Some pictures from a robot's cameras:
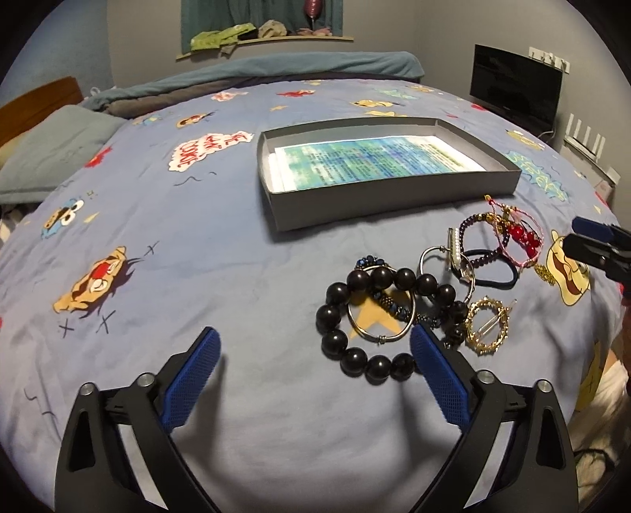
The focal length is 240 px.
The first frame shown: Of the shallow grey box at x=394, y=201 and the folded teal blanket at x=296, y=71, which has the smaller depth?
That's the shallow grey box.
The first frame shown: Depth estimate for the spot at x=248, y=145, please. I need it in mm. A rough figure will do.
It's about 341 mm away.
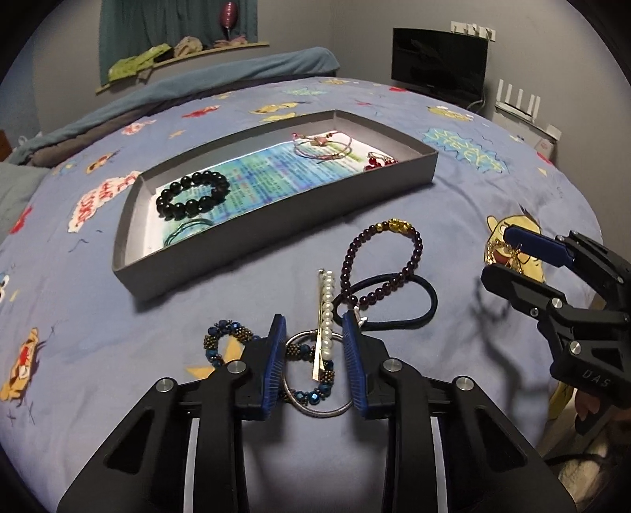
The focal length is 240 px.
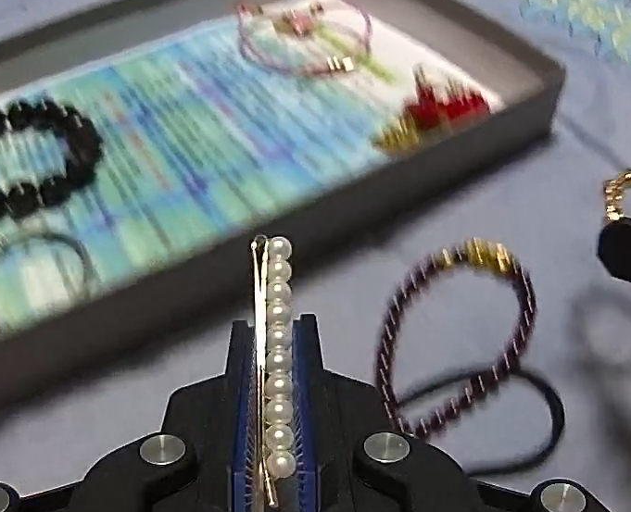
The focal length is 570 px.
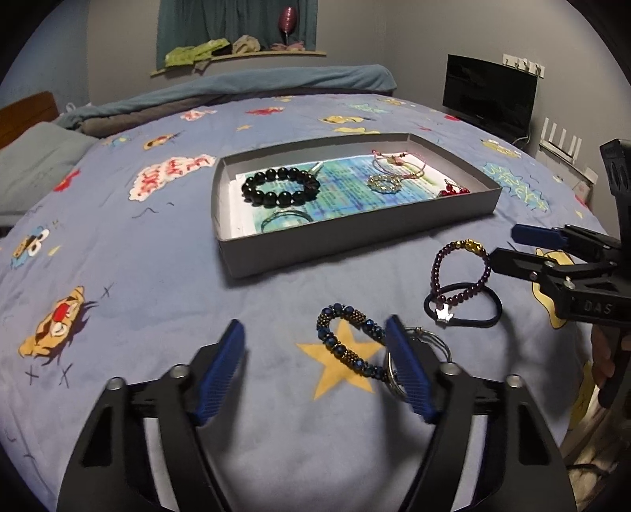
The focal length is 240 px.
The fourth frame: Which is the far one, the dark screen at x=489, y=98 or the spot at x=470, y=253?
The dark screen at x=489, y=98 is the farther one.
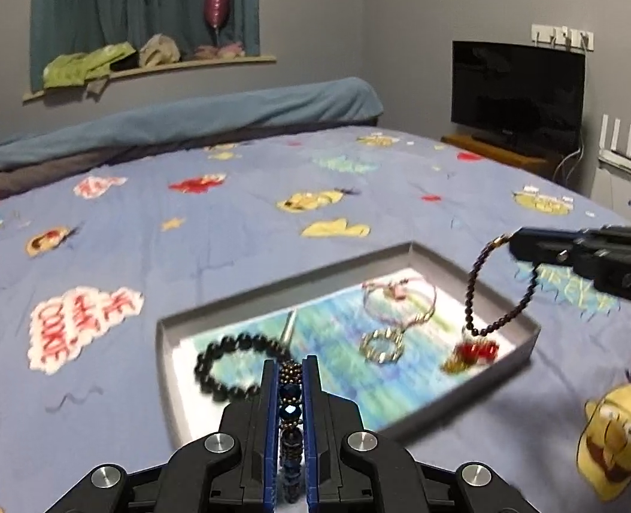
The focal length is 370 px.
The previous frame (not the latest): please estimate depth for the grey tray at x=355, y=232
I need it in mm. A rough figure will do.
Its depth is about 176 mm.
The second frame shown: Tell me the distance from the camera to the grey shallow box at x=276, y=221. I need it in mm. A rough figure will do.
160 mm.
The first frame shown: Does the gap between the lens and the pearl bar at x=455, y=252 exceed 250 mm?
No.
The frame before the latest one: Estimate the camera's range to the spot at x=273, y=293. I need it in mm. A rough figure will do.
160 mm from the camera.
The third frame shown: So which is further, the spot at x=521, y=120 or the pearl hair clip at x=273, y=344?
It would be the spot at x=521, y=120.
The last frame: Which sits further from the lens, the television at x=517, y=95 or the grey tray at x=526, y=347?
The television is farther.
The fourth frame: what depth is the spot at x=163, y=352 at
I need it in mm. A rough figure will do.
Approximately 120 mm.
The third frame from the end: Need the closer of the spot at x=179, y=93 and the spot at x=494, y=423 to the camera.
Going with the spot at x=494, y=423.
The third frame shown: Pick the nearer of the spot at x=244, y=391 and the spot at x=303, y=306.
The spot at x=244, y=391.
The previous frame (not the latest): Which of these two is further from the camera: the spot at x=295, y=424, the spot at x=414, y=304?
Farther: the spot at x=414, y=304
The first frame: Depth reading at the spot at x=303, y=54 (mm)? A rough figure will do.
878 mm from the camera.
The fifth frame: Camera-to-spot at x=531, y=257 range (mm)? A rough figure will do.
It's 191 mm away.
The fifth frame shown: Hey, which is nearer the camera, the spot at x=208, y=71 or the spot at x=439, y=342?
That's the spot at x=439, y=342.
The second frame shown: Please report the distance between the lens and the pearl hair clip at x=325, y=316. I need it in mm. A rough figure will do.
130 mm or so.
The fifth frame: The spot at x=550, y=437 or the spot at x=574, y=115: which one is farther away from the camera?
The spot at x=574, y=115.
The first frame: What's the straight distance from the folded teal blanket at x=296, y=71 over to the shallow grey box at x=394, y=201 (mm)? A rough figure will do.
Around 1103 mm.
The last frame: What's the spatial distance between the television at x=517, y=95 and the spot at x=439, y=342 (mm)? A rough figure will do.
Close to 1516 mm.
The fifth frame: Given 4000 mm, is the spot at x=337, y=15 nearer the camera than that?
Yes.
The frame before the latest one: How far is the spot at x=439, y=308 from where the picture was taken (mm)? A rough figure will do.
About 147 mm from the camera.
